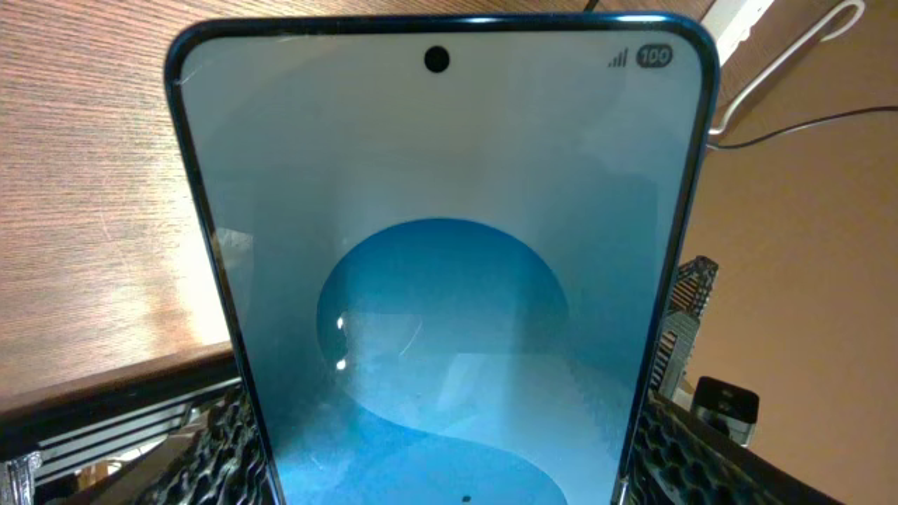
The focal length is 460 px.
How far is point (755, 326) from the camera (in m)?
0.754
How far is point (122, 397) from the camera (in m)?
0.292
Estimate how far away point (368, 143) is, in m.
0.068
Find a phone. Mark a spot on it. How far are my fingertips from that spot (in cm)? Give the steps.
Where the fingertips would meet: pixel (445, 414), depth ≈ 9.5 cm
Phone: pixel (441, 162), depth ≈ 6.9 cm
Ahead = object depth - fingertip depth = 6.9 - 9.5 = -2.6 cm
Right of the fingertips ≈ 0.0 cm
Down from the fingertips ≈ -4.8 cm
Total distance = √(ahead² + right² + down²) = √((-2.6)² + 0.0² + (-4.8)²) = 5.5 cm
